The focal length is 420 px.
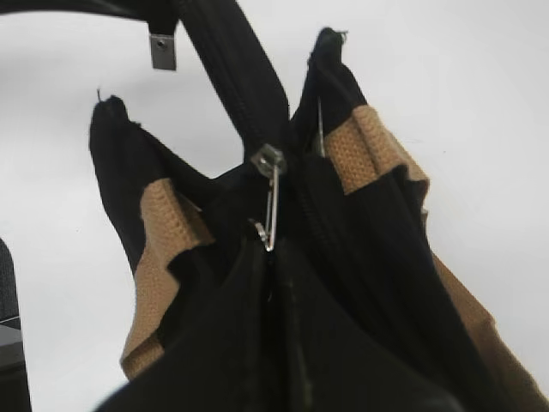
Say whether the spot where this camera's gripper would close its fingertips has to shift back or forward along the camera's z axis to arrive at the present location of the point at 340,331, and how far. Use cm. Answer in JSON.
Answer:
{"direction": "back", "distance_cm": 4.5}

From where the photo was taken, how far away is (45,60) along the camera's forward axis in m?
0.372

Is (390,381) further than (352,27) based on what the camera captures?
No

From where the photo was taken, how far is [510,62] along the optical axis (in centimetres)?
38.7

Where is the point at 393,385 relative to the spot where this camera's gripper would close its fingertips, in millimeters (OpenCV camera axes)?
(18, 2, -62)

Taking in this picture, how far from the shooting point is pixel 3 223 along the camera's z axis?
33.5 centimetres

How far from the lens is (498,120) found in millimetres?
371

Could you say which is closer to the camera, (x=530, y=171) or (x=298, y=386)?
(x=298, y=386)

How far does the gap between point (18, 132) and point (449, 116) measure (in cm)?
36.9

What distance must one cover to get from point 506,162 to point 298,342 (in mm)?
349

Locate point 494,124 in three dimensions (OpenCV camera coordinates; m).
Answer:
(0.190, -0.058, 0.370)

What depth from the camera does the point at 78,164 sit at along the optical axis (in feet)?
1.148

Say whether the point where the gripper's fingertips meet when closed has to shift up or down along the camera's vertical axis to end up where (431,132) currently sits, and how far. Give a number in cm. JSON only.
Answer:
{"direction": "up", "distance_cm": 7.6}

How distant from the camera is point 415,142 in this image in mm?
368

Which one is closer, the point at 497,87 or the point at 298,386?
the point at 298,386

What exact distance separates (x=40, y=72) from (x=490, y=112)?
1.294ft

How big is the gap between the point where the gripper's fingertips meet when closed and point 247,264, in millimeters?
21

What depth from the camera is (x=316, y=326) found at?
3.07 inches

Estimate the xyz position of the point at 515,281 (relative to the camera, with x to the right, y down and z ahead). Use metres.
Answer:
(0.188, 0.072, 0.334)

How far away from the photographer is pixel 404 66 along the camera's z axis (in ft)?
1.274

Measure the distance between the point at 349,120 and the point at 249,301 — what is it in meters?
0.112

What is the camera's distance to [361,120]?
0.579 ft

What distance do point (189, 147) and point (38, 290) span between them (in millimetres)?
161

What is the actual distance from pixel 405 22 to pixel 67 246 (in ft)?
1.171

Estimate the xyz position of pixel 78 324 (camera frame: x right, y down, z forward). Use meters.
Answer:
(-0.151, 0.102, 0.325)
